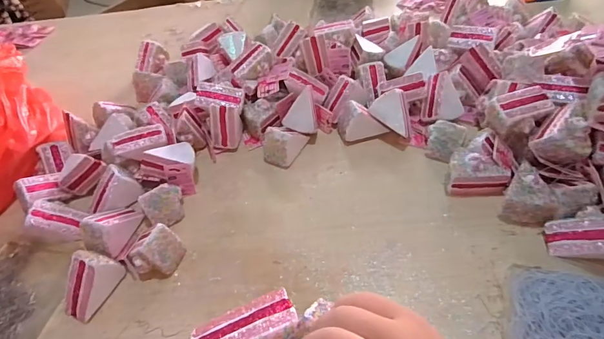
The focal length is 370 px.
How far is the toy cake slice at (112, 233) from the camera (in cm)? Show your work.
Endpoints: (80, 222), (141, 222)
Physical size ~ 9.7 cm
Apparent size = 141 - 80 = 61 px
Depth = focal length * physical size / apparent size = 370 * 9.7 / 61 = 58.8 cm
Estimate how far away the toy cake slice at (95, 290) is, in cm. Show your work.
Endpoints: (105, 255), (73, 318)
Physical size ~ 9.9 cm
Apparent size = sqrt((105 - 73)**2 + (318 - 255)**2) = 71 px
Depth = focal length * physical size / apparent size = 370 * 9.9 / 71 = 51.6 cm
